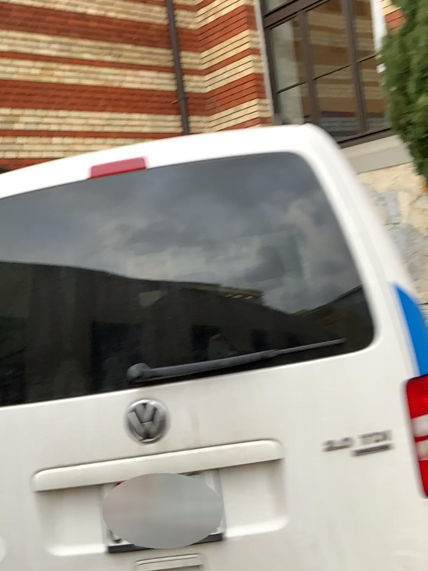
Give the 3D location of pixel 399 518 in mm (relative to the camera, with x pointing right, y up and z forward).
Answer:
(466, -587, 1763)

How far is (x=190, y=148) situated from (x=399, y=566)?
1.22 meters

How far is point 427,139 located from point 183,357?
285 cm

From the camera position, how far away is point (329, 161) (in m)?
1.88

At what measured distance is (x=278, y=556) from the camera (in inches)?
68.4

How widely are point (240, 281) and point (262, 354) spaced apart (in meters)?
0.20

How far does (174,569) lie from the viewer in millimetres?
1746

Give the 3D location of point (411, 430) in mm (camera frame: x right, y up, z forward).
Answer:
(506, -369, 1774)

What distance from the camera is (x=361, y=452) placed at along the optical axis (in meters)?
1.75

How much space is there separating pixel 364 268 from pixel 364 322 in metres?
0.14

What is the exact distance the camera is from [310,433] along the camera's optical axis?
5.68 ft

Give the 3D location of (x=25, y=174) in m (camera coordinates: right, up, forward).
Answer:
(-0.55, 0.33, 1.94)

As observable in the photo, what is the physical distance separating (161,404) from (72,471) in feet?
0.94

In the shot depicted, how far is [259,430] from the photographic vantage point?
1727 millimetres

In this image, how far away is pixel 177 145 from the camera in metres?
1.90

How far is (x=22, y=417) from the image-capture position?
1.78 metres

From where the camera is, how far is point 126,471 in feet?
5.73
